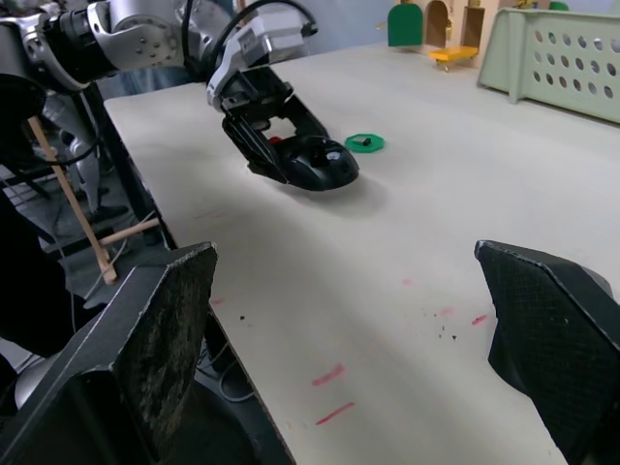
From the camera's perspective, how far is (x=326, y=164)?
321 mm

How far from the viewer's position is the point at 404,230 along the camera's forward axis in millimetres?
310

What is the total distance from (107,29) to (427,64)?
583 mm

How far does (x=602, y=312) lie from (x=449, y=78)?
0.662m

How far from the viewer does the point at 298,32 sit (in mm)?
312

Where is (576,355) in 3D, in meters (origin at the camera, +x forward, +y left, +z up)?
(0.065, -0.046, -0.022)

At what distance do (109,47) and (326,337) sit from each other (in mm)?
319

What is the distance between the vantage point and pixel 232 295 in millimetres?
268

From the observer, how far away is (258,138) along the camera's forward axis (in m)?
0.331

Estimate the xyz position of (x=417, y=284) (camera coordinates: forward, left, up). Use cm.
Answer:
(26.0, -7.4, -3.7)

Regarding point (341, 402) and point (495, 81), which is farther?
point (495, 81)

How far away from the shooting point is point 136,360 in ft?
0.197

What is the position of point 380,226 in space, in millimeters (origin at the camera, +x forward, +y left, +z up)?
(319, -59, 3)

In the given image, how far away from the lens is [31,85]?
35.5 cm

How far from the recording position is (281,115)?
368 millimetres

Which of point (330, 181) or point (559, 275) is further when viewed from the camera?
point (330, 181)

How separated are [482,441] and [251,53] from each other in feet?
0.993

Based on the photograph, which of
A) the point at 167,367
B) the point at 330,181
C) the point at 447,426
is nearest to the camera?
the point at 167,367

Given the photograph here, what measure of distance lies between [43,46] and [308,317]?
1.103 ft

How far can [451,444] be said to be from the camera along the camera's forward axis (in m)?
0.174

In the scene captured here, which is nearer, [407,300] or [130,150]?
[407,300]

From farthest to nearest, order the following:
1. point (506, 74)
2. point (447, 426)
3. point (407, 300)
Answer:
point (506, 74) > point (407, 300) > point (447, 426)
